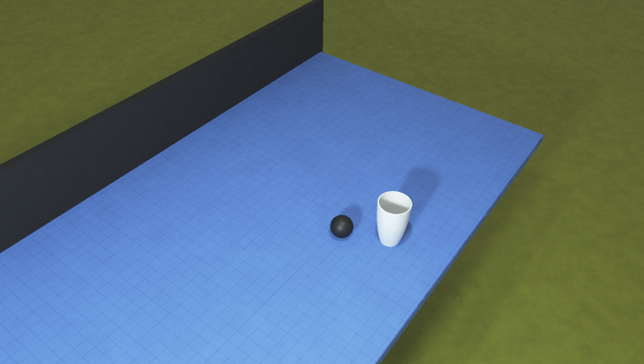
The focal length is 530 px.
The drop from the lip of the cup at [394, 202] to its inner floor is 11 cm.
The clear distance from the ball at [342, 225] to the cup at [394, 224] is 5 cm.
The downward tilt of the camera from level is 42 deg.
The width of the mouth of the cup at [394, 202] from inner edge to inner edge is 7 cm.
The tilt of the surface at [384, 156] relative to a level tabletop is 0 deg.
